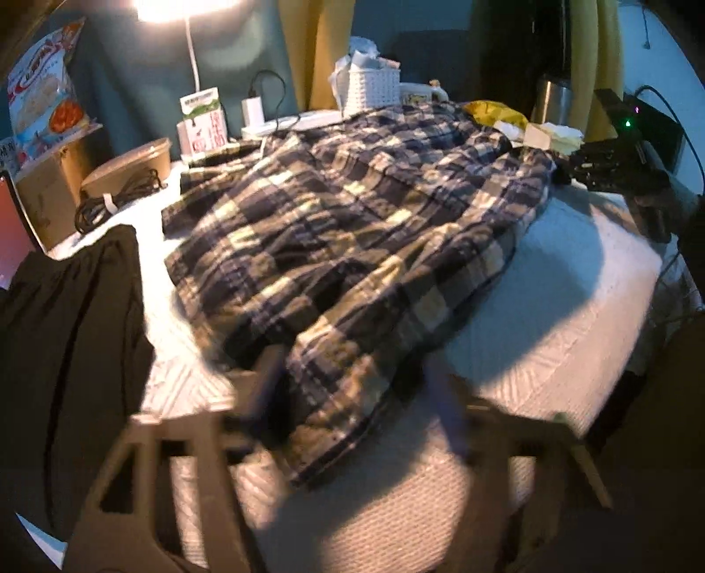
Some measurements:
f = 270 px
Let me check the distance from the surface at <150, 313> to the surface at <232, 239>. Roughly is fine.

The estimated distance from the surface at <232, 239> to the surface at <150, 313> is 0.08 metres.

Not the pixel distance, the real one: how far is the surface at <431, 325> from the surface at <409, 516>? Roughly is fine.

The segment joining the surface at <431, 325> and the surface at <409, 516> has a length of 0.08 metres.

What depth would a depth sensor at the camera report for the surface at <185, 345>? Roughly is fine.

The camera sees the surface at <185, 345> at a depth of 0.13 metres.

Looking at this photo, what's the depth of the surface at <431, 325>? Roughly is fine.

From where the picture was taken, the surface at <431, 325> is about 0.12 metres away.

how far is the surface at <343, 507> from the surface at <373, 100> in real life
Roughly is fine.

The straight-line distance between the surface at <373, 100> and the surface at <343, 507> is 0.53 metres.

Which is nearer in depth, the surface at <150, 313> or the surface at <343, 507>?

Of the surface at <150, 313> and the surface at <343, 507>, nearest the camera position is the surface at <343, 507>.

The surface at <373, 100> vs the surface at <409, 516>: how much deeper into the scene is the first? Roughly is fine.

The depth offset of the surface at <373, 100> relative to the surface at <409, 516> is 0.33 metres.

Depth reading at the surface at <232, 239>? Roughly is fine.

In camera coordinates, the surface at <232, 239> has a depth of 0.15 metres.

